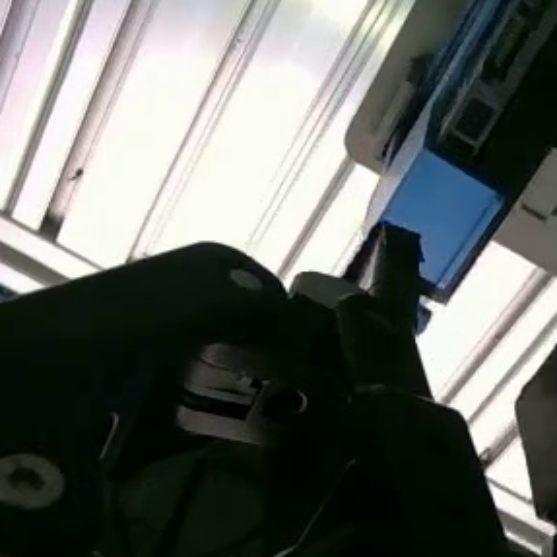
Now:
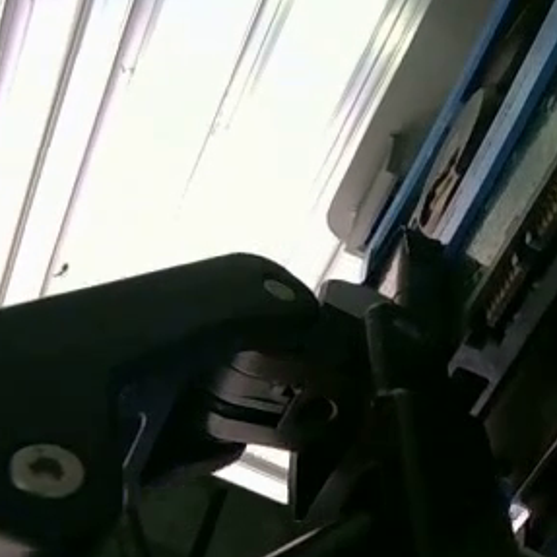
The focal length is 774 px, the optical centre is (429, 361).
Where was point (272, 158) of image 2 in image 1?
[292, 71]
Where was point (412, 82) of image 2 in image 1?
[432, 1]
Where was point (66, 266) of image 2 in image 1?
[81, 172]
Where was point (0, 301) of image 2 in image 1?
[13, 203]
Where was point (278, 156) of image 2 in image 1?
[298, 70]
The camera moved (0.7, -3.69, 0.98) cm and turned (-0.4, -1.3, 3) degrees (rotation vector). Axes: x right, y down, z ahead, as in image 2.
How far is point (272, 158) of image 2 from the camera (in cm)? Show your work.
Match in image 1: (292, 71)
Lens distortion: small
With the camera's turn undone = (292, 71) rotated by (0.4, 1.3, -3) degrees = (295, 73)
Shift in y = 73 - 158 = -85 px
Pixels from centre = 73 - 361 = -288 px
Depth = (focal length * move down - pixels from centre * move ahead) / shift = (774 * (-3.69) - (-288) * 0.98) / (-85) = (-2856.06 - (-282.24)) / (-85) = -2573.82 / (-85) = 30.3 cm
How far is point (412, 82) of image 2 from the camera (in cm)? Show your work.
Match in image 1: (432, 1)
Lens distortion: small
With the camera's turn undone = (432, 1) rotated by (0.4, 1.3, -3) degrees = (431, -6)
Shift in y = -6 - 82 = -88 px
Pixels from centre = -6 - 361 = -367 px
Depth = (focal length * move down - pixels from centre * move ahead) / shift = (774 * (-3.69) - (-367) * 0.98) / (-88) = (-2856.06 - (-359.66)) / (-88) = -2496.4 / (-88) = 28.4 cm
